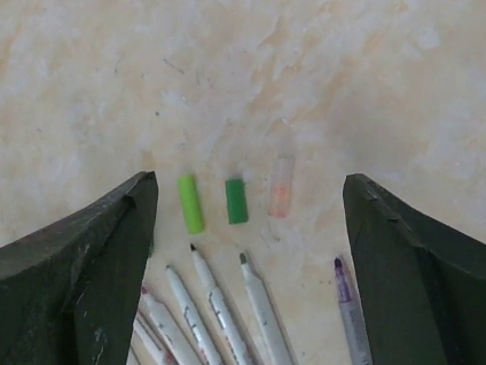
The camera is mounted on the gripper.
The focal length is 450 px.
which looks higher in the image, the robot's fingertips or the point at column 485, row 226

the robot's fingertips

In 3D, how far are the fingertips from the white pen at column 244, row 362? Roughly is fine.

approx. 20 cm

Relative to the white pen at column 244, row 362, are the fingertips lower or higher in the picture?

higher

